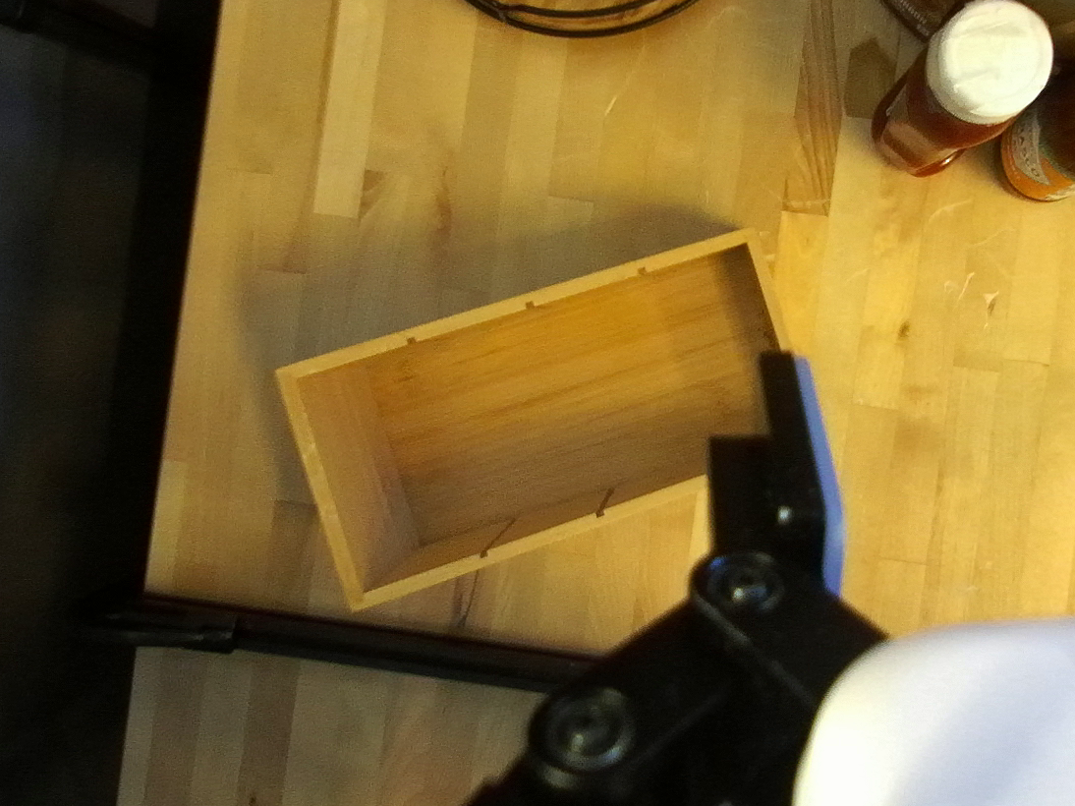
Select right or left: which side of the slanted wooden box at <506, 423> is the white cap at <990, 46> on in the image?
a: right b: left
a: right
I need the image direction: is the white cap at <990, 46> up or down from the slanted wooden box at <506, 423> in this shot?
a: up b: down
a: up
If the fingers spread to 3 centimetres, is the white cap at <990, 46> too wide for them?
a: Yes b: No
a: Yes
